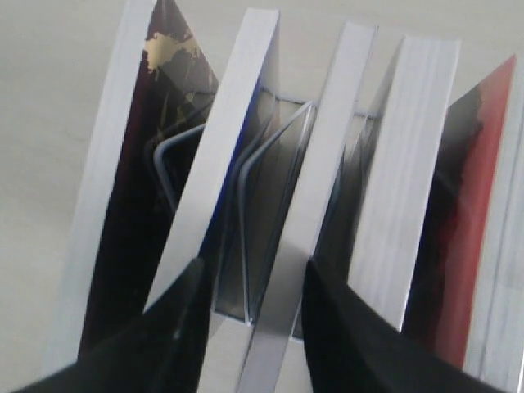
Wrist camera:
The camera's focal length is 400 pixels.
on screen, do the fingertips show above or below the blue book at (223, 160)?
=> Below.
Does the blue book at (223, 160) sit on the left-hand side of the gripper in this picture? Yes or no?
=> Yes.
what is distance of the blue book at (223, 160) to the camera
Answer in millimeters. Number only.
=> 138
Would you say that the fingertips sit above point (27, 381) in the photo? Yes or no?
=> Yes.
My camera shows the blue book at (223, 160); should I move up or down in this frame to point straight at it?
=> up
